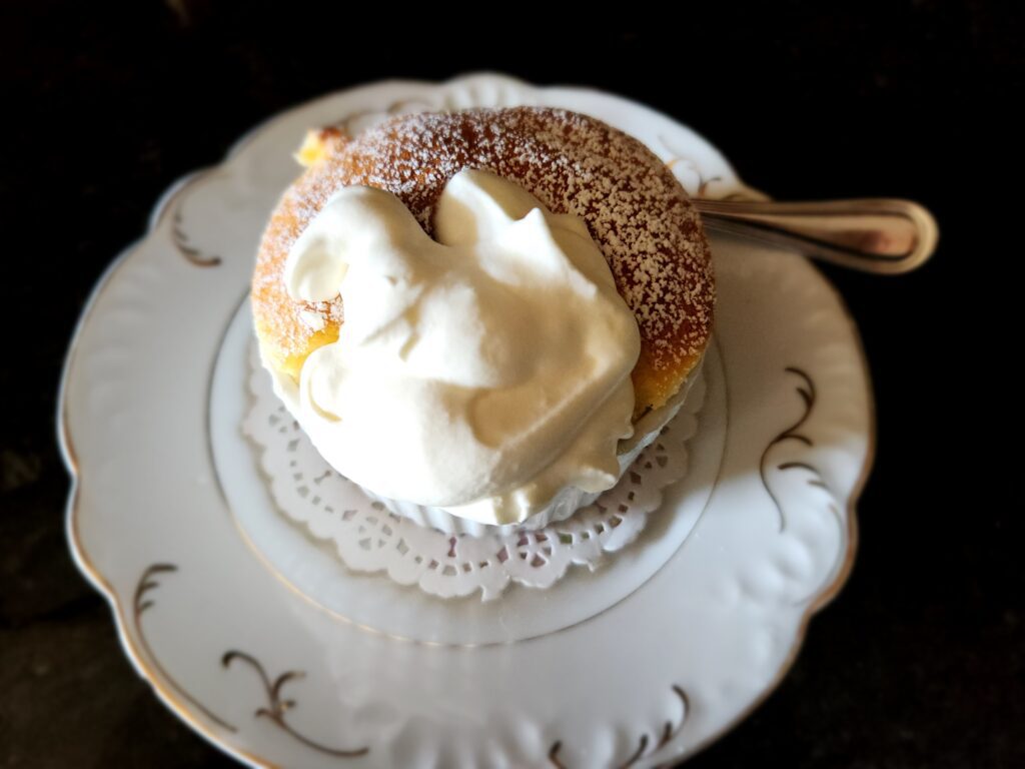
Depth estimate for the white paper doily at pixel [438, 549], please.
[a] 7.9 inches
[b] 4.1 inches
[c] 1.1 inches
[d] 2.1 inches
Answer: [a] 7.9 inches
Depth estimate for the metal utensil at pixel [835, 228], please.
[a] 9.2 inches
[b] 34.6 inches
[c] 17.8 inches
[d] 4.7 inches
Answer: [a] 9.2 inches
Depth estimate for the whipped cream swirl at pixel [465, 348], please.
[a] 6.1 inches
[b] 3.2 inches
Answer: [a] 6.1 inches
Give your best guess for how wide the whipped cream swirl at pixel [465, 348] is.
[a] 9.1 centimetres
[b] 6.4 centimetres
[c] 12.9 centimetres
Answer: [b] 6.4 centimetres
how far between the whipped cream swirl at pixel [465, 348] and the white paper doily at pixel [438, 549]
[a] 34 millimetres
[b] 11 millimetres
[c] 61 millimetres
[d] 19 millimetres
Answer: [c] 61 millimetres
